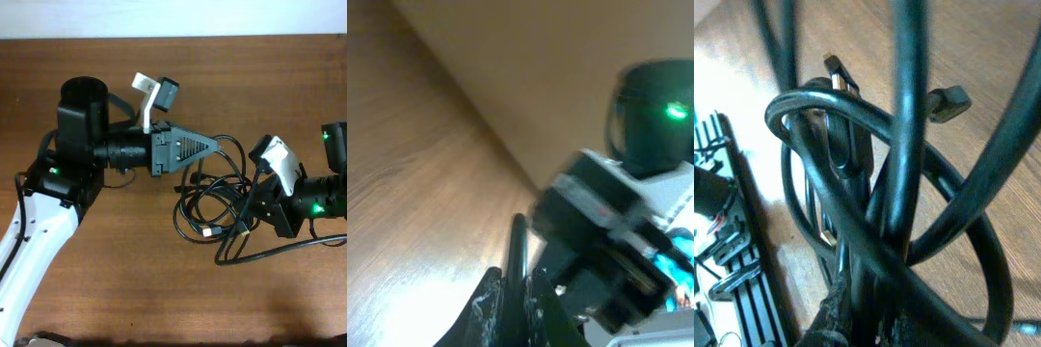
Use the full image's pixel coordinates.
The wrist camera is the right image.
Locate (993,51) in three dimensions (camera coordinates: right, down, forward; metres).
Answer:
(0.160, -0.155, 0.391)

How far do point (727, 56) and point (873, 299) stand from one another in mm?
723

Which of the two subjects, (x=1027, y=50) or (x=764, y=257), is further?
(x=764, y=257)

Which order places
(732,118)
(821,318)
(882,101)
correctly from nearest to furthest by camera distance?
(821,318) → (882,101) → (732,118)

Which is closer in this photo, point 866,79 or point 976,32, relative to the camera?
point 976,32

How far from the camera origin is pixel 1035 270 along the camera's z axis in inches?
11.32

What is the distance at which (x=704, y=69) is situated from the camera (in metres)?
0.695

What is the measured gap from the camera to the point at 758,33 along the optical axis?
25.56 inches

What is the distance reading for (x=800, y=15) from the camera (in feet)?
1.988

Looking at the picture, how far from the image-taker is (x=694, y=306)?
150.9cm

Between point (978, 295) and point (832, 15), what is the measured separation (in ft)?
1.674

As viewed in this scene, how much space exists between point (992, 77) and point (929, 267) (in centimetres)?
24.0

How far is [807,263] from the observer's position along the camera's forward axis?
0.403 m

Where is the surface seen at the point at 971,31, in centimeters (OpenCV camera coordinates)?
(14.2, -19.3, 41.7)

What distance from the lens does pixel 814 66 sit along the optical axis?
53.5 centimetres

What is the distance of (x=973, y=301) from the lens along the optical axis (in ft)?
0.993

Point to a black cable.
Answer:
(864, 231)

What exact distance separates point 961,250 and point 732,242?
11.85 inches
